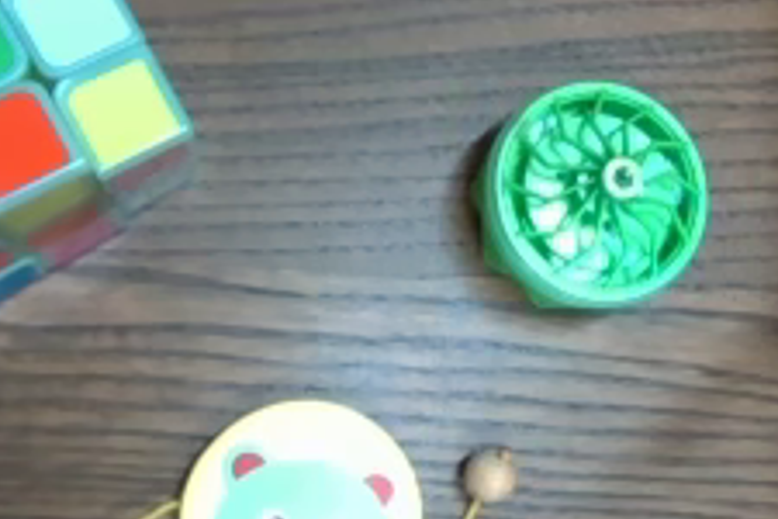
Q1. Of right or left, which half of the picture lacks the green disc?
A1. left

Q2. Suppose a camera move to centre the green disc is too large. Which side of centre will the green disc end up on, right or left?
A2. left

